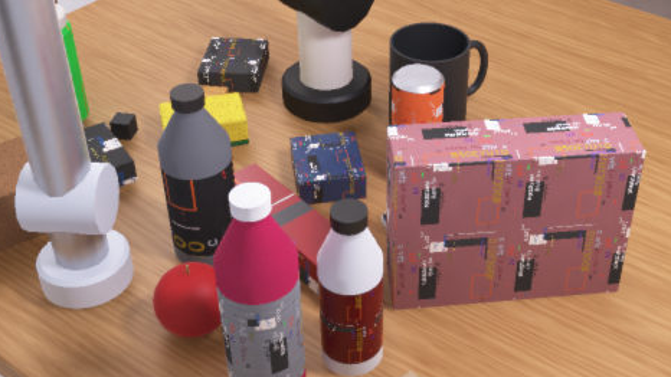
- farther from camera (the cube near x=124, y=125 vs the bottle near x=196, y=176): The cube.
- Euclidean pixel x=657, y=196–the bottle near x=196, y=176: 0.492 m.
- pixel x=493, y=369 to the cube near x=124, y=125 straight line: 0.520 m.
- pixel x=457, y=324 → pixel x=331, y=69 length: 0.374 m.
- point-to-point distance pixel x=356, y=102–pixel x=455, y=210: 0.340 m.
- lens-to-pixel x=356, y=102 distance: 1.128 m.
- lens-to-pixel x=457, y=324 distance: 0.873 m.
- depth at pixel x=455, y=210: 0.820 m.
